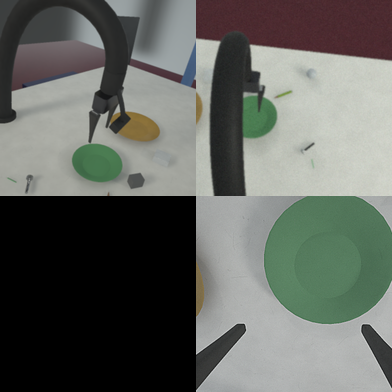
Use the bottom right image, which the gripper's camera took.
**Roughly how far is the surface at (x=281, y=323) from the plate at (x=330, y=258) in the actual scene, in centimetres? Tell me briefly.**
Estimated: 14.5 centimeters.

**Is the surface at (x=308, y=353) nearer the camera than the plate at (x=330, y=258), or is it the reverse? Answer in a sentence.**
Pretty sure it's the plate at (x=330, y=258).

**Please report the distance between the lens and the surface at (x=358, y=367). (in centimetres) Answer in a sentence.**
That's 24.5 centimeters.

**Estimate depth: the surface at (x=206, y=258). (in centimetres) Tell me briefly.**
Maybe 22.2 centimeters.

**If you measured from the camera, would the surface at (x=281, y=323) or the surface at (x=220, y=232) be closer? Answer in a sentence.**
That's the surface at (x=220, y=232).

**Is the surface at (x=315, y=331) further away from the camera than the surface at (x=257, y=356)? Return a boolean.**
false

